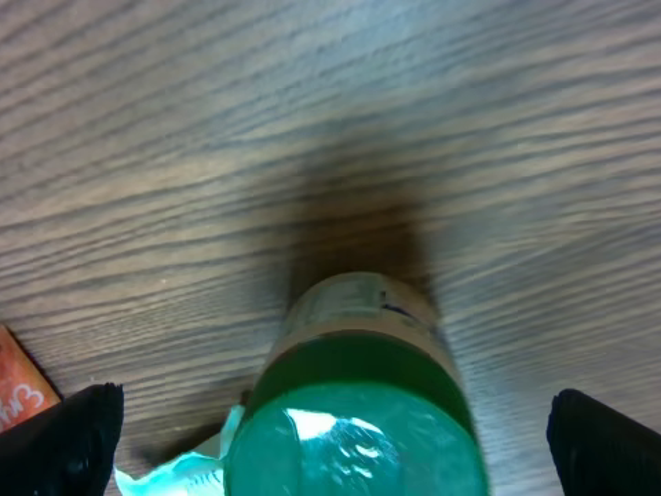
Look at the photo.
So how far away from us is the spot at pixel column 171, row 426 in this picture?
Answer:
Roughly 21cm.
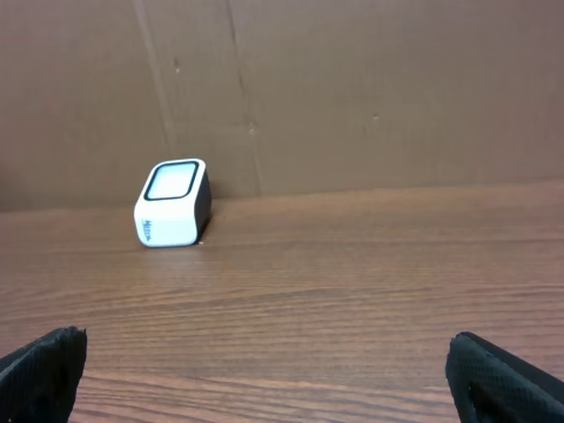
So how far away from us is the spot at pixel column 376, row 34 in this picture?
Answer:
Roughly 52cm.
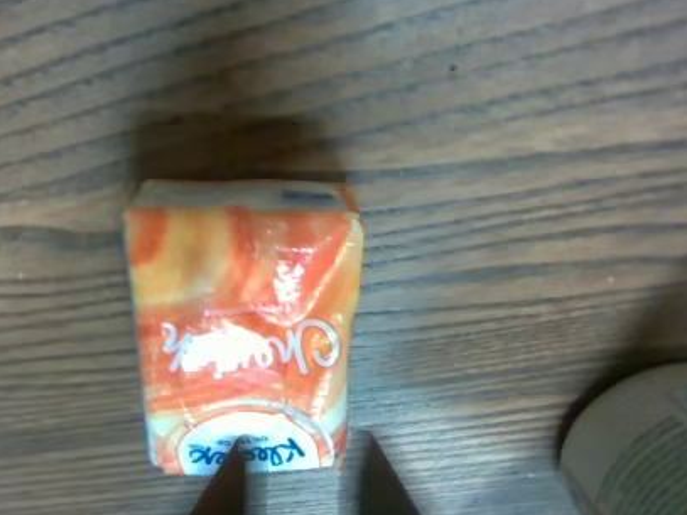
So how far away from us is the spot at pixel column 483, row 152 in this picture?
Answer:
Roughly 14cm.
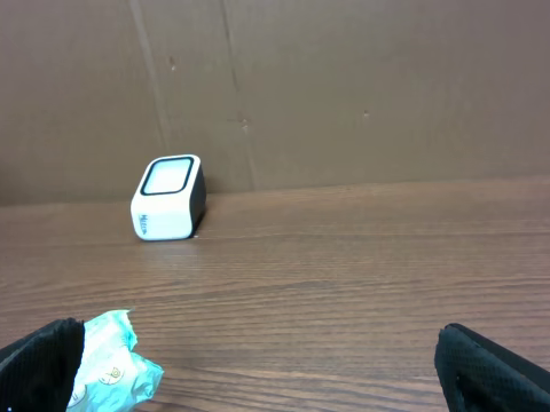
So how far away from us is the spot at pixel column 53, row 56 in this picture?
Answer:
Roughly 60cm.
